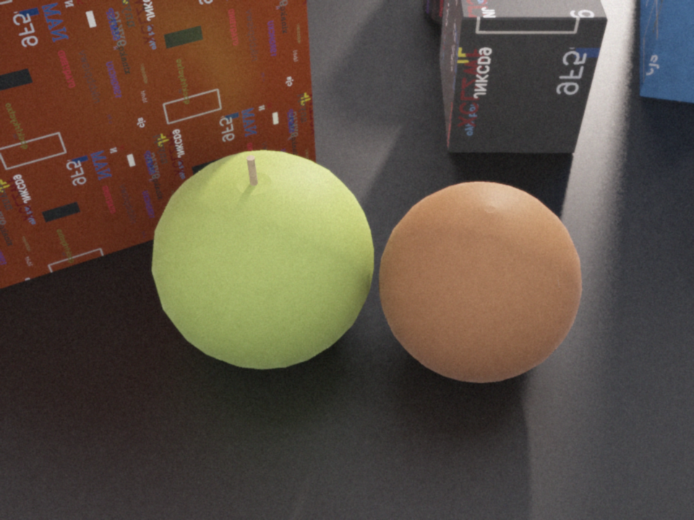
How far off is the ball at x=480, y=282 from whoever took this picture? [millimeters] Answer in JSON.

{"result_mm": 227}

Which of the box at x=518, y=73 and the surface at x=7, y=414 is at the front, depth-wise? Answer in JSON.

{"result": "surface at x=7, y=414"}

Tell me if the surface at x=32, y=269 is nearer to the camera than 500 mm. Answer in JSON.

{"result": true}

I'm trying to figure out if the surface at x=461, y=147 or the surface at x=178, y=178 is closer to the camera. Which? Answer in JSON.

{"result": "surface at x=178, y=178"}

